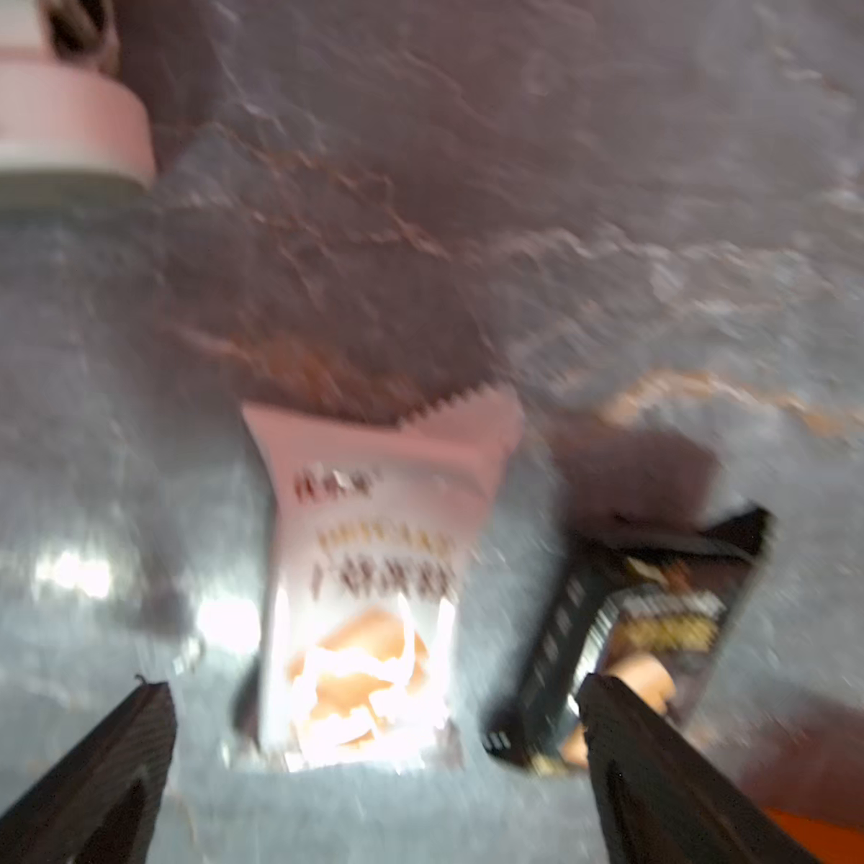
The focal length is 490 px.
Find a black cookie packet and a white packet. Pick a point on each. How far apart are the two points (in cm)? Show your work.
Black cookie packet: at (650, 592), depth ~ 10.5 cm
White packet: at (386, 496), depth ~ 9.0 cm
Gap in the image plane ~ 6.1 cm
Depth gap = 10.5 - 9.0 = 1.5 cm
Straight-line distance = sqrt(gap in the image plane**2 + depth gap**2) = sqrt(6.1**2 + 1.5**2) = 6.3 cm
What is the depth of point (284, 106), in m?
0.08
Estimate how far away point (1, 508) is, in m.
0.09
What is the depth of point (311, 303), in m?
0.09
